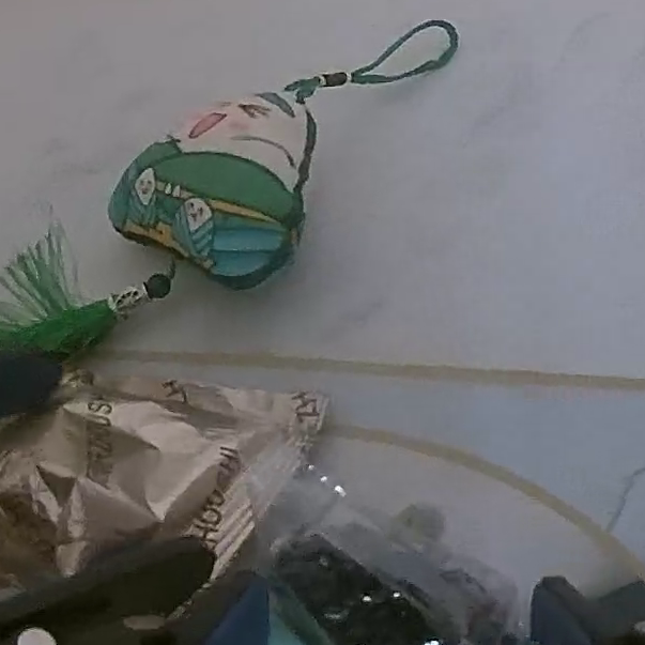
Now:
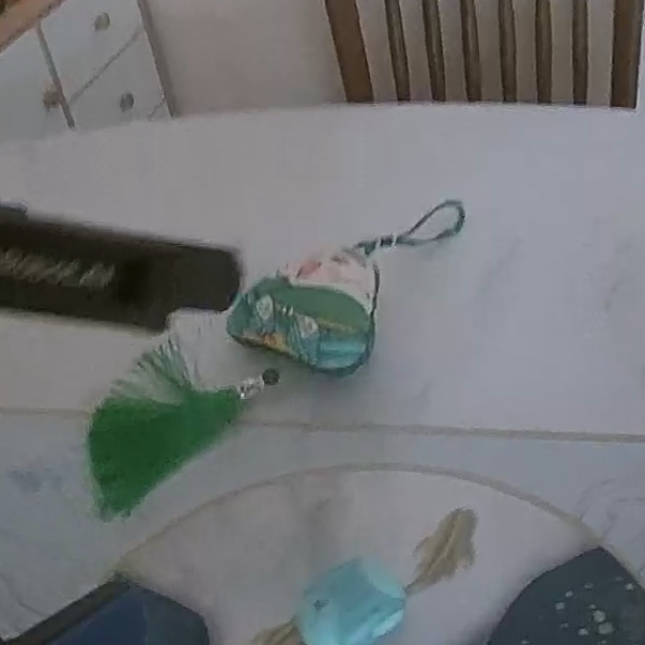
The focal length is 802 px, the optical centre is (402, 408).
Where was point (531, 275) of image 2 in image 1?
[549, 122]
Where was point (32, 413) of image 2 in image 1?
out of view
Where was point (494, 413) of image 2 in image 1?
[483, 340]
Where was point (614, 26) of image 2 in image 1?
out of view
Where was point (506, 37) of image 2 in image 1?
out of view
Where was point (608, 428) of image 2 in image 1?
out of view
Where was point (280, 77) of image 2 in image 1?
out of view
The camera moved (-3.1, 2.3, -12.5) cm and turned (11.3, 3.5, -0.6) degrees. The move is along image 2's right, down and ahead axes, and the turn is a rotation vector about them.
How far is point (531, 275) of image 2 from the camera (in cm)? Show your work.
Match in image 1: (549, 122)
Lens distortion: too large to triangulate
Depth ≈ 41.1 cm
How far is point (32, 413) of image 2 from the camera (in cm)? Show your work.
Match in image 1: out of view, so can't triangulate
Depth ≈ 38.5 cm
